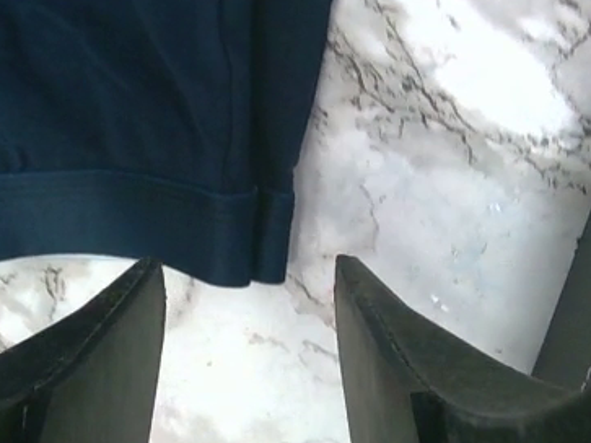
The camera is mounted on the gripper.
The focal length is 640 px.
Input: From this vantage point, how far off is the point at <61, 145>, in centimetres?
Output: about 21.6 centimetres
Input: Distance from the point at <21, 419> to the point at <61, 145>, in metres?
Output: about 0.167 metres
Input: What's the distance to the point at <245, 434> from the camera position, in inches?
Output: about 9.6 inches
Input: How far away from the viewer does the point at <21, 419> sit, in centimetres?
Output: about 6.5 centimetres
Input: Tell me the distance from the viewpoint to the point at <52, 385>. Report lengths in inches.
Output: about 3.1 inches
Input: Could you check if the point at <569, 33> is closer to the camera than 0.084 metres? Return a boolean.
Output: false
